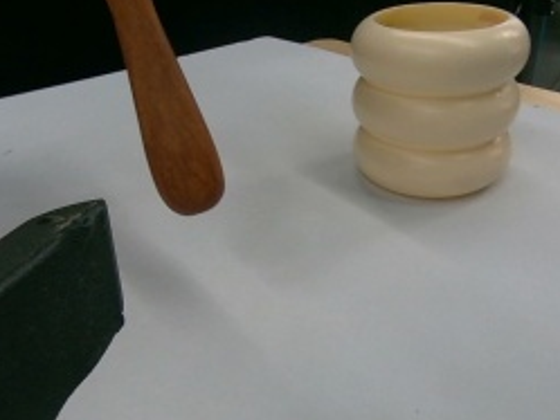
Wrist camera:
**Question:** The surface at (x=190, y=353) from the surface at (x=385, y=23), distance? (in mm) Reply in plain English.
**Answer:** Straight line: 231 mm.

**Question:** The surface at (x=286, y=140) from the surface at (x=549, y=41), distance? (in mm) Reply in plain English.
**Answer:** Straight line: 1551 mm.

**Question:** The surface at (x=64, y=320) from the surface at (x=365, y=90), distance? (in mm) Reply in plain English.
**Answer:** Straight line: 249 mm.

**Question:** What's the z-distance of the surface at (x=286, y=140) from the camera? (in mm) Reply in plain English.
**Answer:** Roughly 394 mm from the viewpoint.

